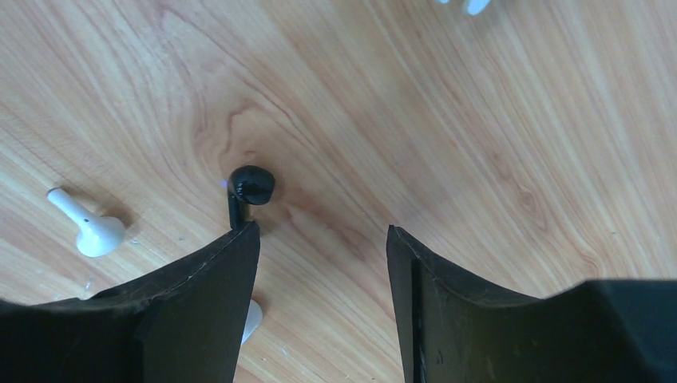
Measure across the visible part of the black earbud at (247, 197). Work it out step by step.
Physical size ≈ 1.8 cm
Edges: (228, 197), (270, 197)
Apparent size = 270 − 228 = 42 px
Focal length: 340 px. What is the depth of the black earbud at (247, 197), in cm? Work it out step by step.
Distance = focal length × physical size / apparent size = 340 × 1.8 / 42 = 14.6 cm
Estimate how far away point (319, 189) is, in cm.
14.7
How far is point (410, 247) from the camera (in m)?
0.108
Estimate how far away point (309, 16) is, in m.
0.120
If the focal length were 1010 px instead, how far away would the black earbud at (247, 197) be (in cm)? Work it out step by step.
Distance = focal length × physical size / apparent size = 1010 × 1.8 / 42 = 43.3 cm
